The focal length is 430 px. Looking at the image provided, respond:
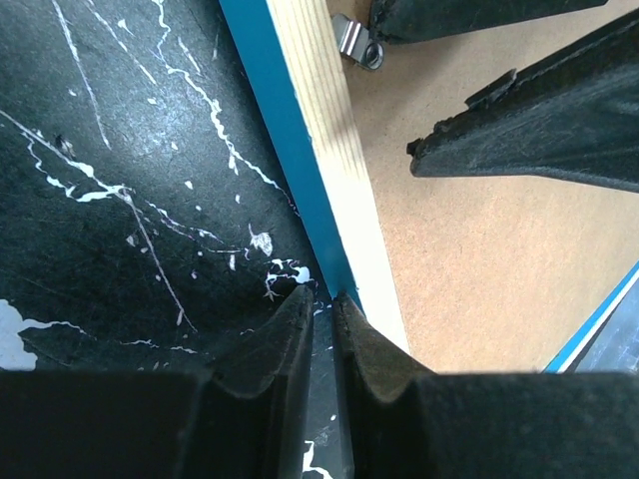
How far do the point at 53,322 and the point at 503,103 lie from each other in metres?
0.108

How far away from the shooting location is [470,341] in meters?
0.223

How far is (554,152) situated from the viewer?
3.57 inches

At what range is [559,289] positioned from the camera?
0.280 meters

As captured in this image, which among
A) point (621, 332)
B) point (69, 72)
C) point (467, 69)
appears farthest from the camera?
point (621, 332)

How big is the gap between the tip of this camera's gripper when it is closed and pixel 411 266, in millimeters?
39

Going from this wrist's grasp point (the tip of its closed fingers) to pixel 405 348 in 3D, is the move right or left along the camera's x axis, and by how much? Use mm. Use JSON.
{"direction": "right", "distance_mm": 34}

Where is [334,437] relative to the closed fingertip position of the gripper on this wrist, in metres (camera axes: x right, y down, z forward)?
(0.007, 0.073, 0.049)

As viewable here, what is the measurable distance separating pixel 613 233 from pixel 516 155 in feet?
0.928

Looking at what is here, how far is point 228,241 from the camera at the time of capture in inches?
4.85

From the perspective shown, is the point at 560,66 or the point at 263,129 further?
the point at 263,129

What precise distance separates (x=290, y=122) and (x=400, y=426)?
0.082 meters

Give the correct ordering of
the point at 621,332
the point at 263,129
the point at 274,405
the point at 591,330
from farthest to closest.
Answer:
the point at 621,332, the point at 591,330, the point at 263,129, the point at 274,405

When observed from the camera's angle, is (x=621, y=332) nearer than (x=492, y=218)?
No

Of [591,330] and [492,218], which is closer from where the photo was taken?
[492,218]

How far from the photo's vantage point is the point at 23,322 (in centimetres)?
9.7

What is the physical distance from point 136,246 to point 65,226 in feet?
0.054

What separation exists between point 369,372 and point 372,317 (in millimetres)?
71

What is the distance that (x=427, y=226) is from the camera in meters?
0.162

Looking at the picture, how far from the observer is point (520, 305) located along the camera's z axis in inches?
9.75

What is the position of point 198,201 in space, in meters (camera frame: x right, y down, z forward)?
(-0.031, -0.010, 0.113)

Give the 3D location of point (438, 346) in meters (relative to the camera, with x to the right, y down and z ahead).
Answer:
(0.057, 0.051, 0.203)

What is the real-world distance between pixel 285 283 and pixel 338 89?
2.60 inches

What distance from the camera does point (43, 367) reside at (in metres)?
0.104

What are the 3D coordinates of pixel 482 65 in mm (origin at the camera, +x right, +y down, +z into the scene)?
(56, -60, 147)

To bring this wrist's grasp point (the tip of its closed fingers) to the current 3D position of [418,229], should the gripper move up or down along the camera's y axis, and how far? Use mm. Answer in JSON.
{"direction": "up", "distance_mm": 23}

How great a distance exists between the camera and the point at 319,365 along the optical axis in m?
0.171
